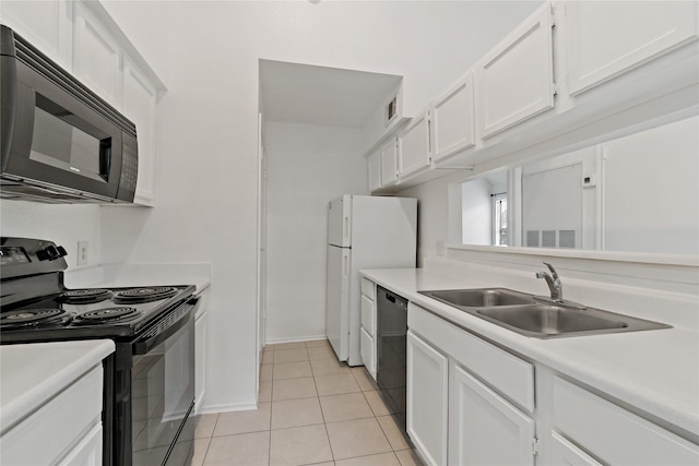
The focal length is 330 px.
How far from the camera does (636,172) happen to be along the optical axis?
1.42 metres

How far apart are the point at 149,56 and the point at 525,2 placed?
2.81 metres

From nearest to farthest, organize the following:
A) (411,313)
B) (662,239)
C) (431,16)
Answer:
1. (662,239)
2. (411,313)
3. (431,16)

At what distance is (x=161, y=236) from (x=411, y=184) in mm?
2161

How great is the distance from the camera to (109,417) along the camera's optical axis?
3.00ft

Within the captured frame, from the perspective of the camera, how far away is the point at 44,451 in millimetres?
645

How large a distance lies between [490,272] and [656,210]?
86cm

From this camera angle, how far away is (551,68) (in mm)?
1256

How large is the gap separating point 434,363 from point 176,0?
269 centimetres

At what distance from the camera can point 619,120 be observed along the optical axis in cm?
129

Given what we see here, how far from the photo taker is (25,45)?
33.9 inches

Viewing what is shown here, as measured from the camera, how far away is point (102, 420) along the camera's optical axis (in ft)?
2.98

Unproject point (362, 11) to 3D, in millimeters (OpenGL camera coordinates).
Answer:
(94, 1656, -2445)

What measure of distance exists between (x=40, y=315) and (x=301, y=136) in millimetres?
2971

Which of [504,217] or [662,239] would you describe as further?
[504,217]

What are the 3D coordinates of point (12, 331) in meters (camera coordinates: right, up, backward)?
(-0.92, -0.27, -0.89)

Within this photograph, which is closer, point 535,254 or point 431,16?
point 535,254

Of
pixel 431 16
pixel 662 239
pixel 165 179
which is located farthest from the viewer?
pixel 431 16

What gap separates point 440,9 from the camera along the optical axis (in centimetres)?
258

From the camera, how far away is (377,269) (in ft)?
9.61

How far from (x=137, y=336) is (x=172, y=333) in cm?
27

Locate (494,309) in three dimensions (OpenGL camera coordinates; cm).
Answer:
(61, -32, -139)

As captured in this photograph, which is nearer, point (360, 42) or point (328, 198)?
point (360, 42)
